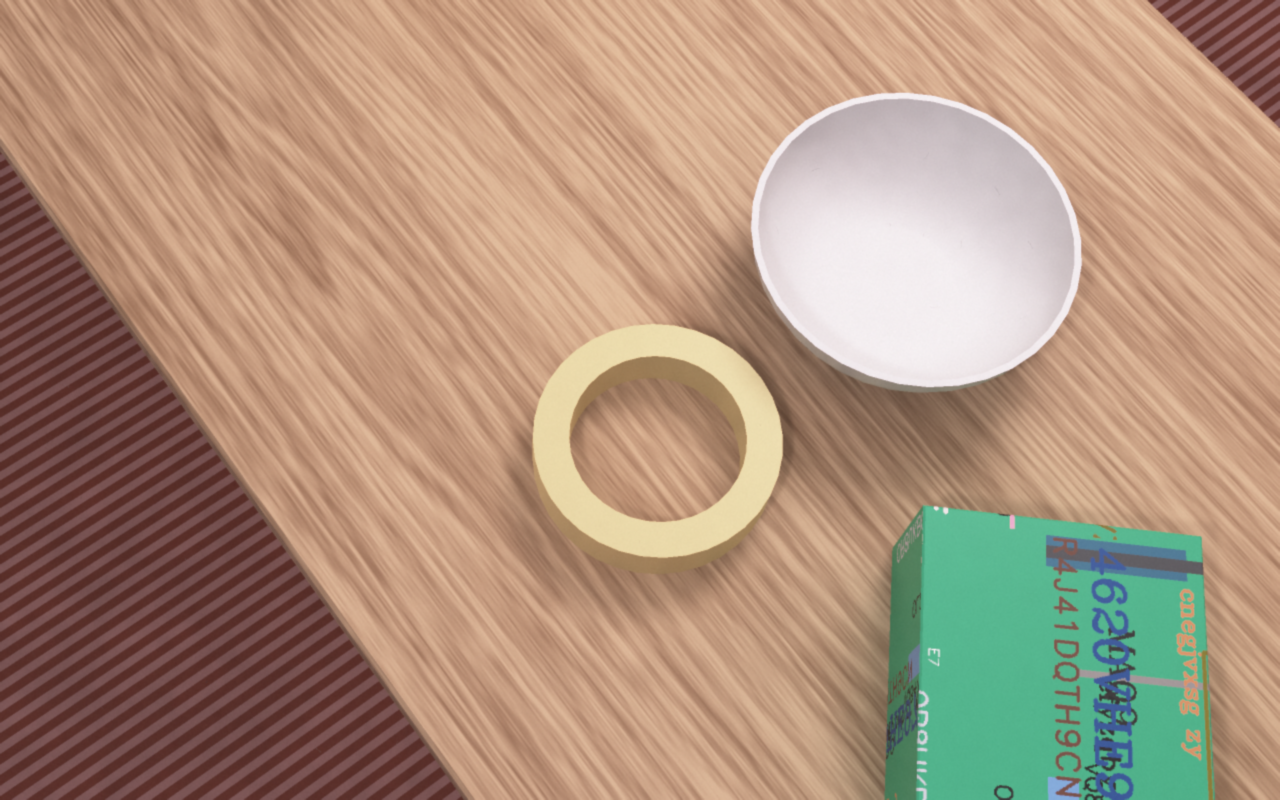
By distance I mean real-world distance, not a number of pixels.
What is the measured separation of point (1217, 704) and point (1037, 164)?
9.74 inches

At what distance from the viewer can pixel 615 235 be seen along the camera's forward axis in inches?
28.65

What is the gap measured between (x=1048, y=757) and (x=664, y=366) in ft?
0.755

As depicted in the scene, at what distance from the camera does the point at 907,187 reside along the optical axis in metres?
0.736

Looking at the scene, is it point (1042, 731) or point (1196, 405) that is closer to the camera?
point (1042, 731)

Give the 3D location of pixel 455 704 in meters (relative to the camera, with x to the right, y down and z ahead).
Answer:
(-0.075, 0.125, 0.638)

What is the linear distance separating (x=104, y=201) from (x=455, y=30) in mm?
187

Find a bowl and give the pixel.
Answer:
[915,242]

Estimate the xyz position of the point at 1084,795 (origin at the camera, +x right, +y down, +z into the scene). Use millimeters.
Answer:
(166, 148, 582)

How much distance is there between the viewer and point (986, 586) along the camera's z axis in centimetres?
61.1

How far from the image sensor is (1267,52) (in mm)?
1543

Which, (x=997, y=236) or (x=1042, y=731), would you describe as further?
(x=997, y=236)

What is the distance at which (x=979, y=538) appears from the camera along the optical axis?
0.619 m

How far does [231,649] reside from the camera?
124.4cm

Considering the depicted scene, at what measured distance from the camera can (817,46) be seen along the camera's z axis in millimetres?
777

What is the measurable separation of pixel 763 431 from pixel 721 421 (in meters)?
0.032

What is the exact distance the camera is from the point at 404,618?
2.133 feet

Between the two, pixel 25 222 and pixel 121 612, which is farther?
pixel 25 222
